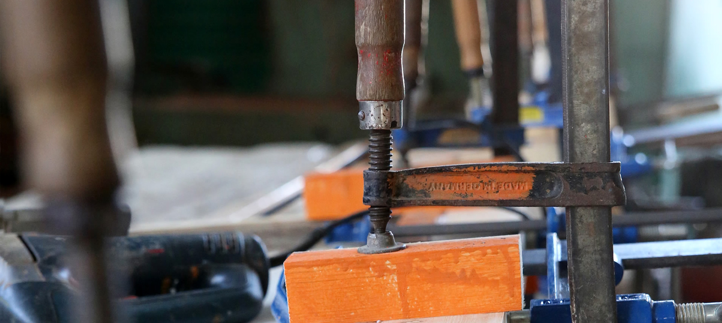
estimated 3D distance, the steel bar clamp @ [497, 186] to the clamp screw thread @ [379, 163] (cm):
7
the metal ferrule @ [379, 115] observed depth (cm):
55
